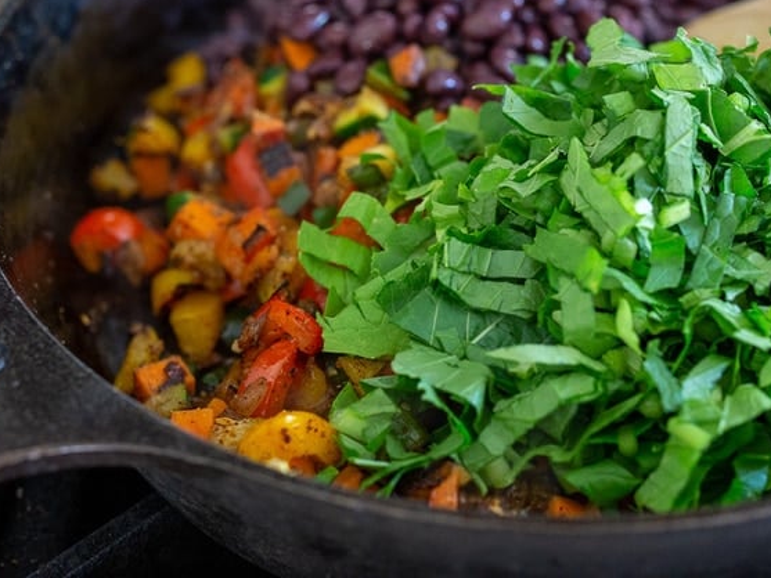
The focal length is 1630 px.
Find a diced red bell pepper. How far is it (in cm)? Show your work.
Location: (118, 242)
Edges: (72, 228), (166, 256)
Span in the image = √((166 − 72)² + (256 − 228)²) = 98 px
Physical span ≈ 2.5 cm
Distance from the camera = focal length × physical span / span in the image = 1630 × 2.5 / 98 = 41.6 cm
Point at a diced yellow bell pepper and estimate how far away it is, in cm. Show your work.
Location: (292, 441)
Edges: (241, 440), (337, 443)
Span in the image = √((337 − 241)² + (443 − 440)²) = 96 px
Physical span ≈ 1.9 cm
Distance from the camera = focal length × physical span / span in the image = 1630 × 1.9 / 96 = 32.3 cm
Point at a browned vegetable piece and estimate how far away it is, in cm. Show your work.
Location: (139, 356)
Edges: (119, 390), (152, 328)
Span in the image = √((152 − 119)² + (390 − 328)²) = 70 px
Physical span ≈ 1.7 cm
Distance from the camera = focal length × physical span / span in the image = 1630 × 1.7 / 70 = 39.6 cm
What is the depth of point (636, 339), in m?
0.308
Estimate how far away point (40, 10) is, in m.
0.409
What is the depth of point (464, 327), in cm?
32.5
